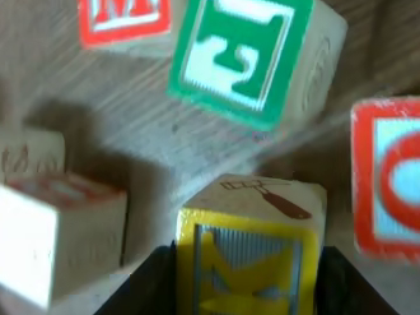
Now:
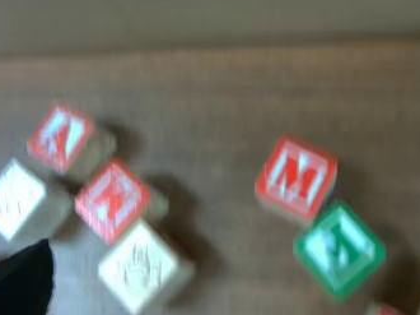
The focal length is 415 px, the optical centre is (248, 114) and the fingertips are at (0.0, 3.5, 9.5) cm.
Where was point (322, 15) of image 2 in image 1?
out of view
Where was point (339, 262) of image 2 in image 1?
[244, 65]
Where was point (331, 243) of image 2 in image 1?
[219, 47]
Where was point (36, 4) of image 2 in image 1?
out of view
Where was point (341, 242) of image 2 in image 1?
[234, 34]
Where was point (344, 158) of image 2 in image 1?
out of view
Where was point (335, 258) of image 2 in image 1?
[235, 64]
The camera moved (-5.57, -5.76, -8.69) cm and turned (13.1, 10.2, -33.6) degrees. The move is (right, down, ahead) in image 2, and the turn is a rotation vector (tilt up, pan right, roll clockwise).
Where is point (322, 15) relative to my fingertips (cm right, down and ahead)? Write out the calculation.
Match in image 1: out of view, so can't triangulate
Estimated depth ~ 23.6 cm
Right of the camera = (x - centre x) * depth / focal length = (322 - 248) * 23.6 / 415 = 4.2 cm
Down from the camera = (y - centre y) * depth / focal length = (15 - 114) * 23.6 / 415 = -5.6 cm
Offset = (right, down, depth) - fingertips = (4.2, -5.6, 23.6) - (0.0, 3.5, 9.5) = (4.2, -9.1, 14.1) cm
If I closed now, would that point be between the fingertips? no
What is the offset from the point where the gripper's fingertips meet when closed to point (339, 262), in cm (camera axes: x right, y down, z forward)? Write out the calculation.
Match in image 1: (244, 65)
Lens distortion: small
With the camera's turn undone = (244, 65) rotated by (-13.1, -10.2, 33.6) degrees = (174, 140)
Parallax in x = 174 - 339 = -165 px
Pixels from centre = 174 - 248 = -74 px
Depth = (focal length * move right - pixels from centre * move ahead) / parallax = (415 * (-5.57) - (-74) * (-8.69)) / (-165) = (-2311.55 - 643.06) / (-165) = -2954.61 / (-165) = 17.9 cm
Right of the camera = (x - centre x) * depth / focal length = (339 - 248) * 17.9 / 415 = 3.9 cm
Down from the camera = (y - centre y) * depth / focal length = (262 - 114) * 17.9 / 415 = 6.4 cm
Offset = (right, down, depth) - fingertips = (3.9, 6.4, 17.9) - (0.0, 3.5, 9.5) = (3.9, 2.9, 8.4) cm
If I closed now, would that point be between the fingertips? no
